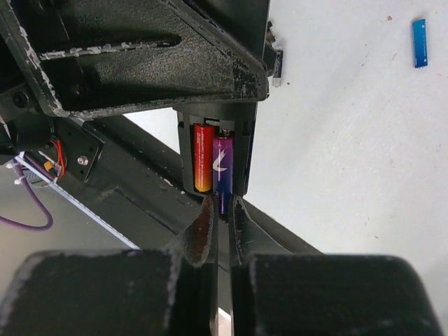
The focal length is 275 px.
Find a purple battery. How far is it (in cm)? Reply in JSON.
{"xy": [223, 171], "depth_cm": 13.6}
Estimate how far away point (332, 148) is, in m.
0.312
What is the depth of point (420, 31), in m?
0.258
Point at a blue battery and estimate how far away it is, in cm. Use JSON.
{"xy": [418, 42], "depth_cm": 26.1}
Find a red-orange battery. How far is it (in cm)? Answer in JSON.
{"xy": [203, 157], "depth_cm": 13.8}
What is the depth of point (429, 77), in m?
0.271
